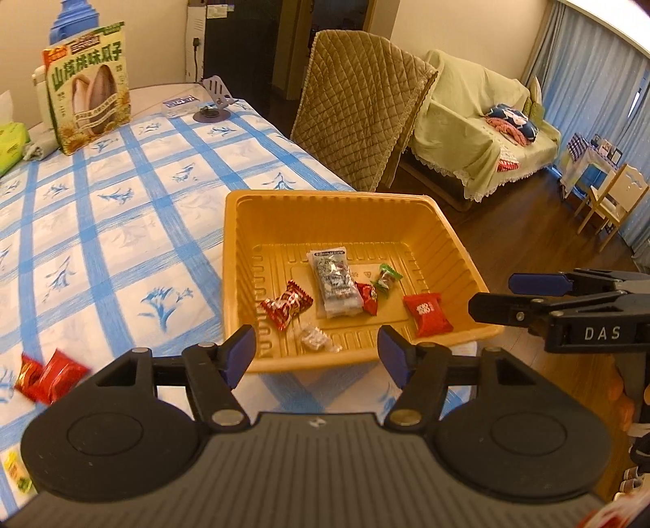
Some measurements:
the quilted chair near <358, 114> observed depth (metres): 0.866
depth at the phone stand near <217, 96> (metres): 0.570
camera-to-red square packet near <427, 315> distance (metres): 0.314
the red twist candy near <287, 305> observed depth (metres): 0.303
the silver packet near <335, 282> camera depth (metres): 0.326
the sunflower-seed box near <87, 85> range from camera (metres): 0.406
